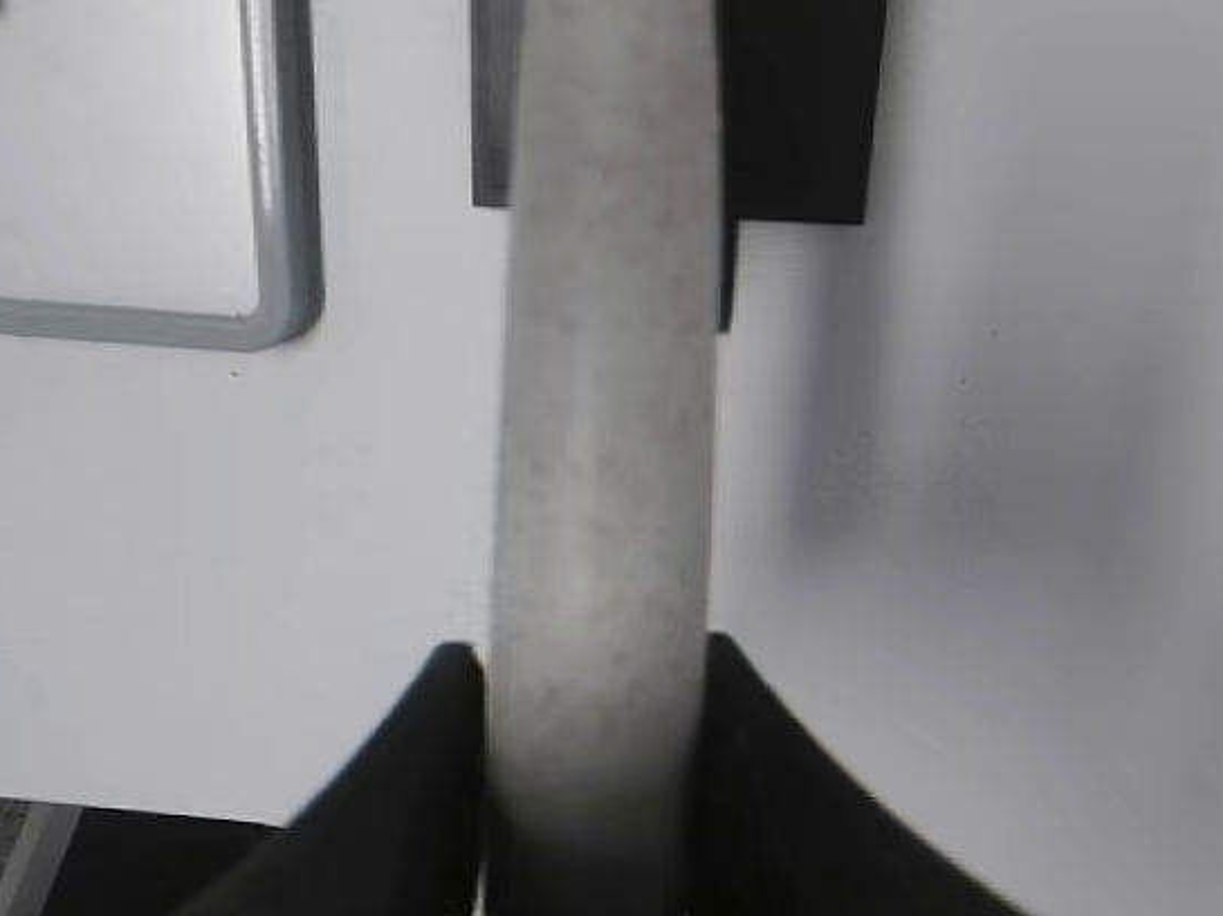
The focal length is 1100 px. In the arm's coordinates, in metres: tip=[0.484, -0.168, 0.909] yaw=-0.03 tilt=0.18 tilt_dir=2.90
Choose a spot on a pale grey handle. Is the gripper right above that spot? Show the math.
Pale grey handle: at (607, 452)
Going straight down, the gripper lands at: (581, 728)
Gap right in the picture ≈ 0.006 m
Gap up in the picture ≈ 0.040 m
Picture right, in the arm's axes = (cos(yaw), sin(yaw)) = (cos(-0.03), sin(-0.03)) = (1.000, -0.030)
Picture up, in the arm's axes = (-sin(yaw), cos(yaw)) = (0.030, 1.000)
Move = gap right · picture right + gap up · picture up = 0.006 · (1.000, -0.030) + 0.040 · (0.030, 1.000) = (0.007, 0.040) m
Goal = tip + move = (0.484, -0.168) + (0.007, 0.040) = (0.491, -0.128) m
Distance to move = √(0.007² + 0.040²) = 0.041 m
Lined up (within 0.02 m)? 0.041 ≥ 0.02, so no
